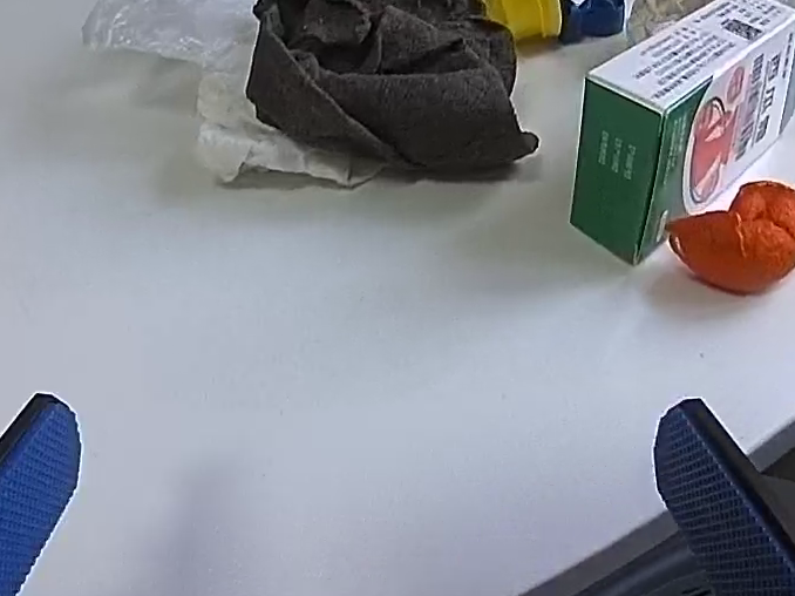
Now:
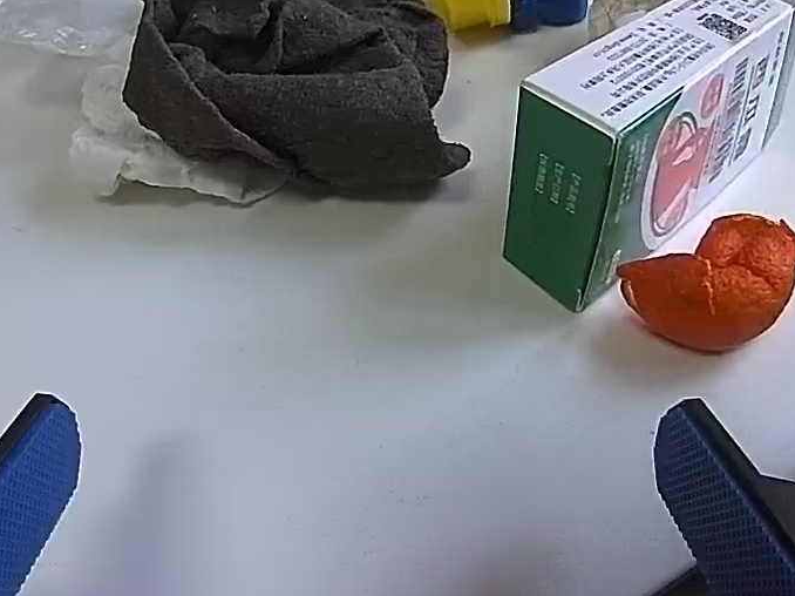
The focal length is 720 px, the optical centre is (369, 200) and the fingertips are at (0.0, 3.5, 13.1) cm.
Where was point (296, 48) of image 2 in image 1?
[392, 54]
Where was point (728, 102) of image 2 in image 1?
[749, 91]
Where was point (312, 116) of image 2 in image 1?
[413, 108]
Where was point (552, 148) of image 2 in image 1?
[613, 126]
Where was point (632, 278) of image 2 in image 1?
[678, 232]
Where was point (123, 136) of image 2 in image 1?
[244, 129]
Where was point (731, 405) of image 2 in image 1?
[760, 340]
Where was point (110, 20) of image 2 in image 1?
[224, 31]
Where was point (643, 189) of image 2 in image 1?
[683, 163]
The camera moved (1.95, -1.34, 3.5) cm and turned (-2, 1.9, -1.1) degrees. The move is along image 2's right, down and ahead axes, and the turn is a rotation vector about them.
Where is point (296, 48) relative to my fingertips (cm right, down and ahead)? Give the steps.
Same point in image 1: (392, 54)
Lens distortion: small
Without the rotation = (392, 54) rotated by (2, -1.9, 1.1) degrees = (371, 28)
Shift in x = 371 - 296 = 75 px
Pixels from centre = 371 - 369 = 2 px
Depth = (focal length * move right - pixels from centre * move ahead) / shift = (720 * 1.95 - 2 * 3.5) / 75 = (1404 - 7) / 75 = 1397 / 75 = 18.6 cm
Right of the camera = (x - centre x) * depth / focal length = (296 - 369) * 18.6 / 720 = -1.9 cm
Down from the camera = (y - centre y) * depth / focal length = (48 - 200) * 18.6 / 720 = -3.9 cm
From the fingertips = (right, down, depth) - fingertips = (-1.9, -3.9, 18.6) - (0.0, 3.5, 13.1) = (-1.9, -7.4, 5.5) cm
Between the fingers? no
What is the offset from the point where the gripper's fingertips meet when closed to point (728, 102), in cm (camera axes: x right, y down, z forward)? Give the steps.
Same point in image 1: (749, 91)
Lens distortion: too large to triangulate
Estimated depth ~ 16.3 cm
Right of the camera ~ 9.0 cm
Down from the camera ~ -2.5 cm
From the fingertips = (right, down, depth) - fingertips = (9.0, -2.5, 16.3) - (0.0, 3.5, 13.1) = (9.0, -6.0, 3.2) cm
Between the fingers? no
